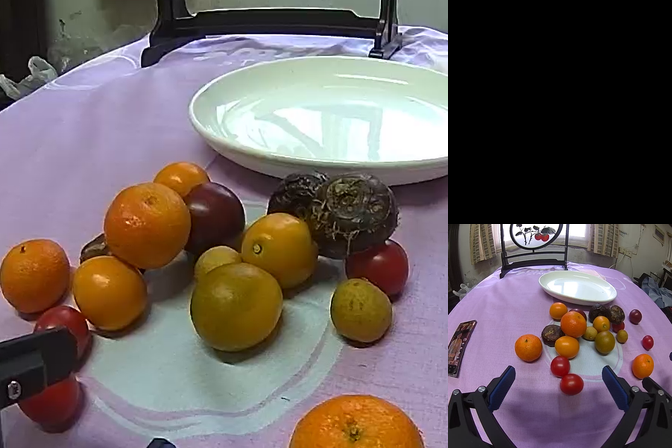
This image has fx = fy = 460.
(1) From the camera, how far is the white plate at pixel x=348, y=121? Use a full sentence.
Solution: The depth of the white plate at pixel x=348, y=121 is 384 mm.
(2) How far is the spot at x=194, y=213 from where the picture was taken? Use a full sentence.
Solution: The spot at x=194, y=213 is at a depth of 250 mm.
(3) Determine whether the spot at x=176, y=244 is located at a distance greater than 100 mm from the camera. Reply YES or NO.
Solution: YES
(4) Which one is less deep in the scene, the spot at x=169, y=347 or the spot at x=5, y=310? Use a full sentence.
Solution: Out of the spot at x=169, y=347 and the spot at x=5, y=310, closest to the camera is the spot at x=169, y=347.
